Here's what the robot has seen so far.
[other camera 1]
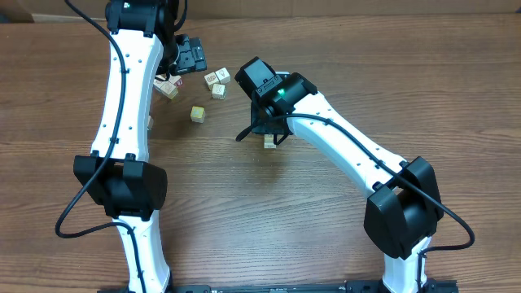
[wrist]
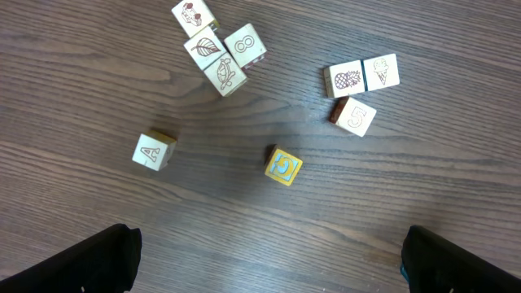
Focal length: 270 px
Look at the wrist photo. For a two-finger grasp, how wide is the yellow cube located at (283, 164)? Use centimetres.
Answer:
3.1
